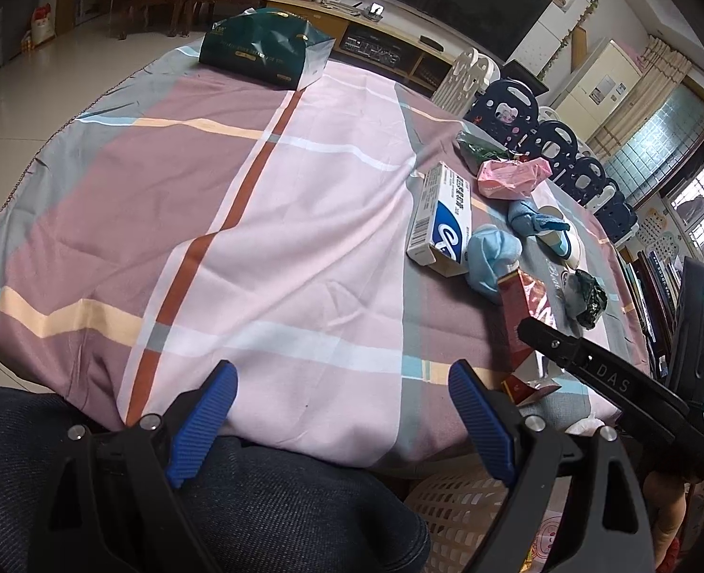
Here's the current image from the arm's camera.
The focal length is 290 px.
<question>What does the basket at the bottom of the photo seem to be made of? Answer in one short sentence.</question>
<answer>It seems to be made of plastic.</answer>
<question>How do the white lattice basket at <452, 507> and pixel <461, 368> compare, which is closer to the camera?</question>
<answer>pixel <461, 368></answer>
<question>Straight-line distance, the white lattice basket at <452, 507> to pixel <555, 164> in inches?</question>
<answer>roughly 73.3 in</answer>
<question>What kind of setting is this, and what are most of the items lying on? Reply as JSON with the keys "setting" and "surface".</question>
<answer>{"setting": "indoor room", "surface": "plaid cloth"}</answer>
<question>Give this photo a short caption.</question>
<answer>Gripper facing a cloth with scattered packaging</answer>
